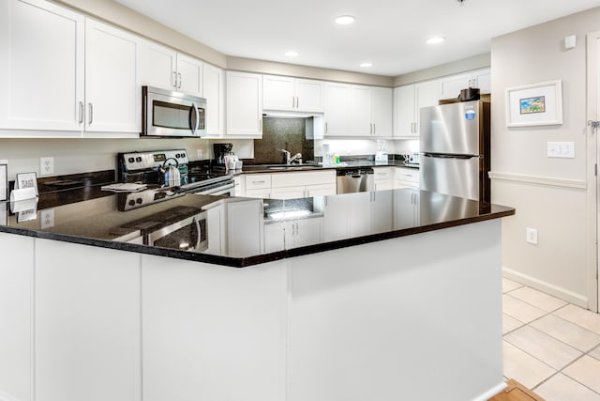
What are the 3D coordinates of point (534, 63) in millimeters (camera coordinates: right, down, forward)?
(1974, -1150, 3148)

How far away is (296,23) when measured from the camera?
3172 millimetres

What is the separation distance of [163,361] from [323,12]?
2.68 m

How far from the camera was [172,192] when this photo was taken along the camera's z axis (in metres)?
2.54

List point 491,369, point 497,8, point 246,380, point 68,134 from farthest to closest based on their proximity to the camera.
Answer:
point 497,8
point 68,134
point 491,369
point 246,380

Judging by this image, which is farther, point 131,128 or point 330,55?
point 330,55

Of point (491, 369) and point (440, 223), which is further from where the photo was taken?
point (491, 369)

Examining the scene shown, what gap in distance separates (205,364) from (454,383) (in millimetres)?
1063

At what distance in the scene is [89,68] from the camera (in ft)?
8.00

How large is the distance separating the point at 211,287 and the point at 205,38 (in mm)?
3128

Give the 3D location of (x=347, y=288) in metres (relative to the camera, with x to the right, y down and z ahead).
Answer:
(0.16, 0.30, 1.27)

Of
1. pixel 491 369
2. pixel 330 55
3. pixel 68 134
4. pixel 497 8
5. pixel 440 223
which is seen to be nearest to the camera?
pixel 440 223

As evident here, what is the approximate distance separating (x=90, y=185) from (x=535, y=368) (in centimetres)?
320

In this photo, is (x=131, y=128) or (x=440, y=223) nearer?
(x=440, y=223)

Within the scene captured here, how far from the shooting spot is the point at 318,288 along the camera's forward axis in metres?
1.21

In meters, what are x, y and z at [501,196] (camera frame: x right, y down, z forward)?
(1.89, -0.04, 3.53)

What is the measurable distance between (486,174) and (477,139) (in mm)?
367

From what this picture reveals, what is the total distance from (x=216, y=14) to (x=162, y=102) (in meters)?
0.83

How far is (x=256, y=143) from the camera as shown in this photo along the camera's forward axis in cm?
494

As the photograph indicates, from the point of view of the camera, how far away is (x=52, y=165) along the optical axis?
257 centimetres

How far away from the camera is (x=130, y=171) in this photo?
10.5ft

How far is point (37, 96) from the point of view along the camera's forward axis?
2.10m

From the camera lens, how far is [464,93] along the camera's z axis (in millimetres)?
3832
